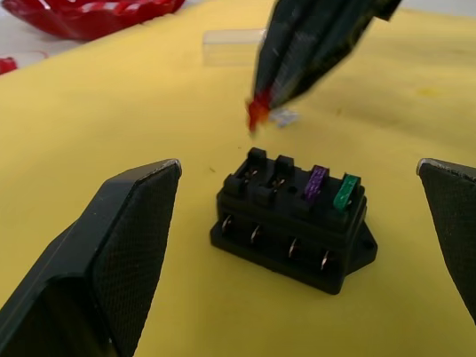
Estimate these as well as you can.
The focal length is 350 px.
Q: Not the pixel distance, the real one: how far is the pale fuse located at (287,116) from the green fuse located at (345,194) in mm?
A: 126
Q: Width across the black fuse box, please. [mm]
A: 50
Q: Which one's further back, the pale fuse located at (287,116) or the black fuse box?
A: pale fuse
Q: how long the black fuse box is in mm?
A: 76
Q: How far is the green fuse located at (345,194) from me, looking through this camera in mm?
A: 145
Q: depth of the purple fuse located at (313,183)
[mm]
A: 152
